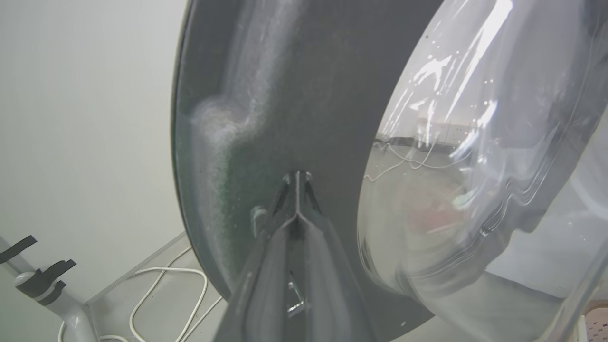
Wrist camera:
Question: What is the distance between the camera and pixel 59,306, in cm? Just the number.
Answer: 50.5

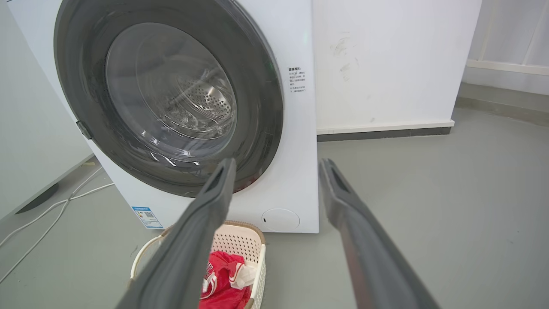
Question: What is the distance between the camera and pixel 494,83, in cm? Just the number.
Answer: 118.6

